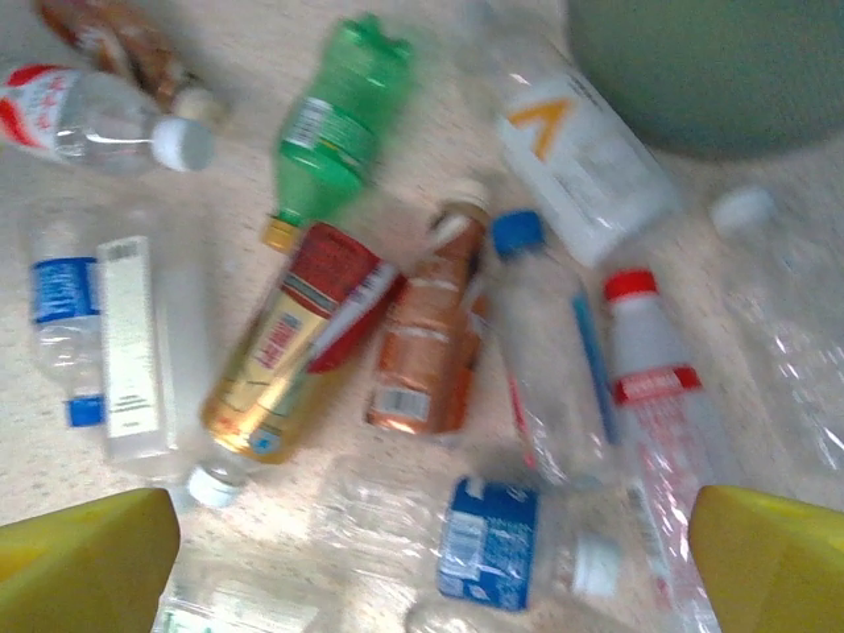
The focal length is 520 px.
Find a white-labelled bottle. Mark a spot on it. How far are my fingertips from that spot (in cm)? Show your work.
Where the fingertips would meet: pixel (431, 513), depth ≈ 9.3 cm
White-labelled bottle: pixel (66, 115), depth ≈ 30.0 cm
Forward = object depth − fingertip depth = 30.0 − 9.3 = 20.7 cm
Right of the fingertips ≈ -21.1 cm
Down from the fingertips ≈ -15.6 cm
Straight-line distance = √(forward² + right² + down²) = √(20.7² + (-21.1)² + (-15.6)²) = 33.4 cm
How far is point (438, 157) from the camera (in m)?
0.361
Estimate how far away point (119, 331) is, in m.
0.322
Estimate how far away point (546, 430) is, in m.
0.267
